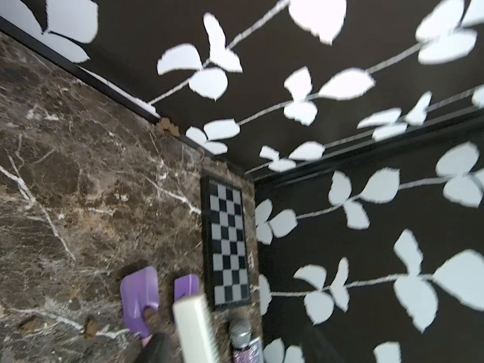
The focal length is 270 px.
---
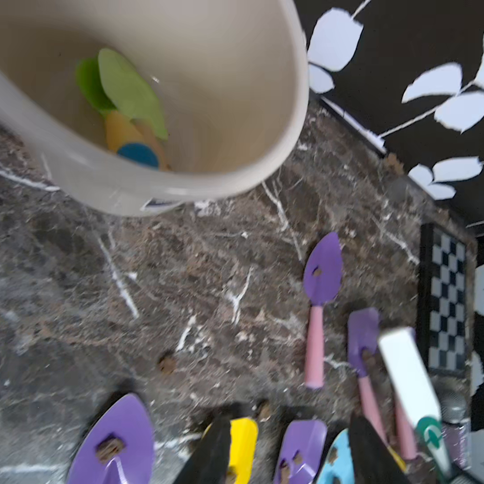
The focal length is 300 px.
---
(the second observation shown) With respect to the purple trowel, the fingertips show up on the left side of the frame.
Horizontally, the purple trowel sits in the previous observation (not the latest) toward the left.
